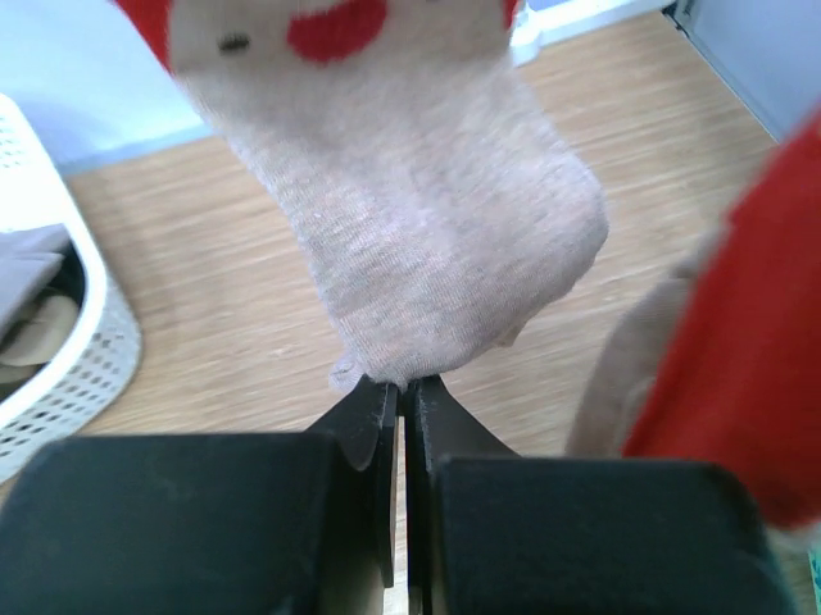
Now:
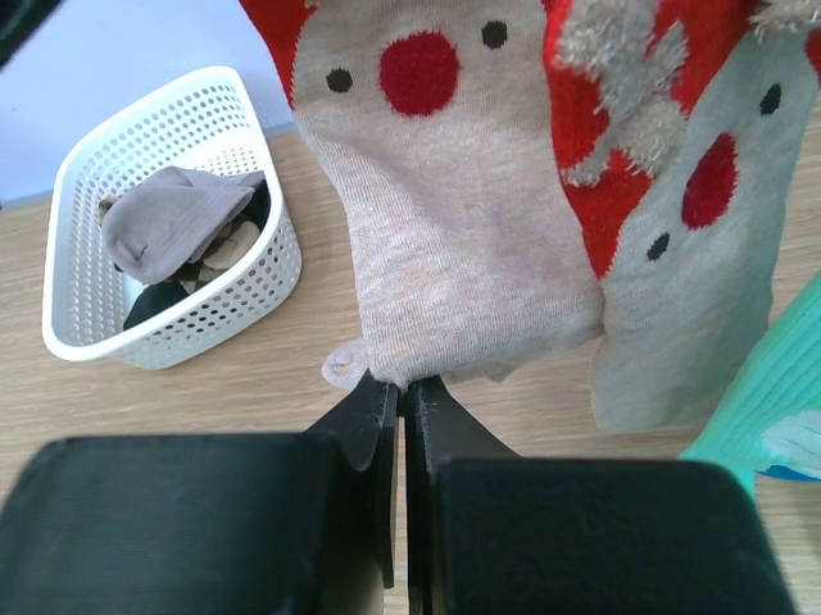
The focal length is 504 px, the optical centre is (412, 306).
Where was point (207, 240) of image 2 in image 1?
[3, 329]
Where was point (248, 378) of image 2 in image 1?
hidden
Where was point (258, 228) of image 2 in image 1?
[75, 302]
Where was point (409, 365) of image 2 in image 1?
moved
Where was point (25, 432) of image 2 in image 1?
out of view
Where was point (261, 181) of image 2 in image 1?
[65, 242]
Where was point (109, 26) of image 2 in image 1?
out of view
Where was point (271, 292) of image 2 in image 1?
[105, 384]
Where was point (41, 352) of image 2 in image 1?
out of view
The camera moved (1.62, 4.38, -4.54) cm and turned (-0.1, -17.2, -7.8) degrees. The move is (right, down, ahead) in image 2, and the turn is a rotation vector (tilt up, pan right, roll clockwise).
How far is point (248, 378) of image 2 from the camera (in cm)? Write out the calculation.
Same point in image 1: hidden, so can't triangulate
Depth by eye ≈ 44.0 cm
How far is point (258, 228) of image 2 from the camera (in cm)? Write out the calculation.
Same point in image 1: (75, 302)
Lens distortion: small
Corrected for the turn = (75, 302) rotated by (0.1, 17.2, 7.8) degrees = (265, 271)
Shift in y = 271 - 228 = 43 px
Pixels from centre = 271 - 306 = -35 px
Depth = (focal length · move down - pixels from centre · move ahead) / shift = (504 · 4.38 - (-35) · (-4.54)) / 43 = (2207.52 - 158.9) / 43 = 2048.62 / 43 = 47.6 cm
